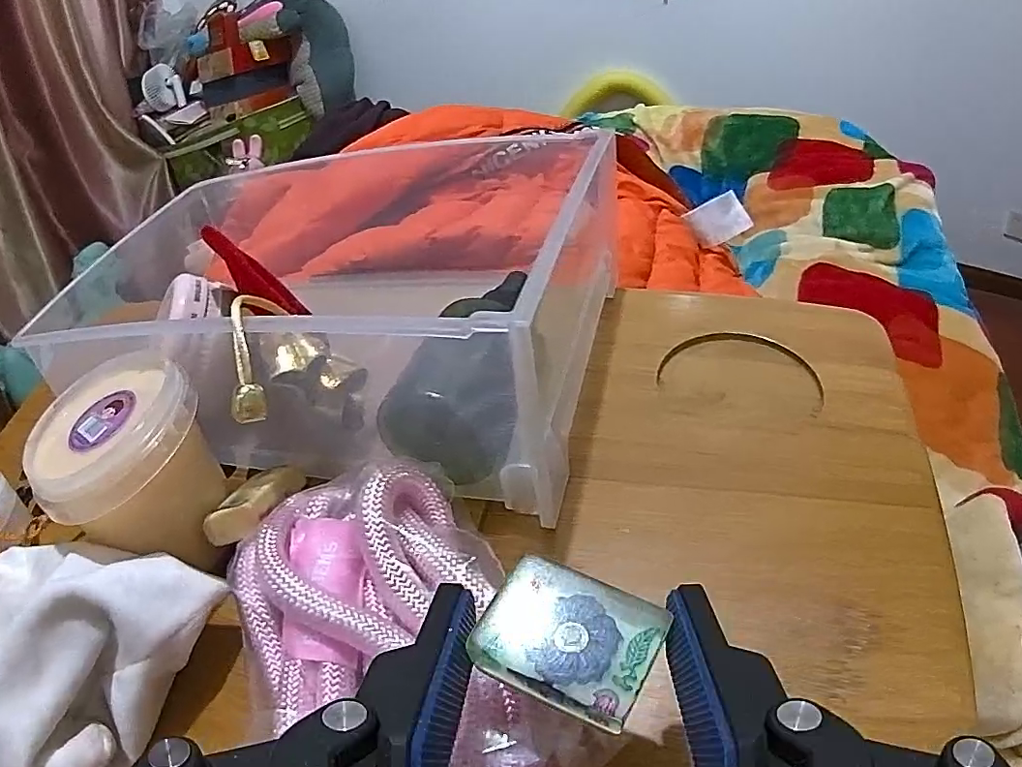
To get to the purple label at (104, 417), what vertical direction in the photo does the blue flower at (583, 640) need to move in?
up
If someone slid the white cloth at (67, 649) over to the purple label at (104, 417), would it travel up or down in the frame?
up
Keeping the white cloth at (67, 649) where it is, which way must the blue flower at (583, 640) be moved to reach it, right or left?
left
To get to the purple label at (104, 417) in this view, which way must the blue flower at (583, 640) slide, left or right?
left
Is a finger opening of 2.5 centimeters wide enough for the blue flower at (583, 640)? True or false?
true
